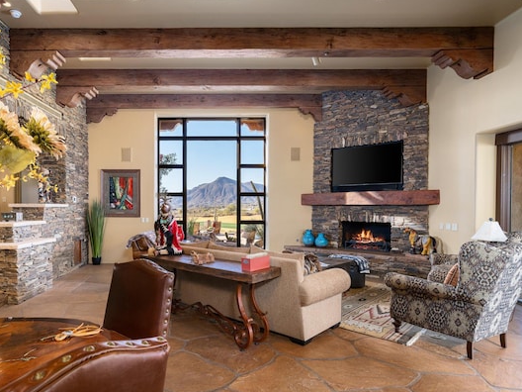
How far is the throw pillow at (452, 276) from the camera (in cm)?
312.9
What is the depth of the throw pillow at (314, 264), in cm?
364.5
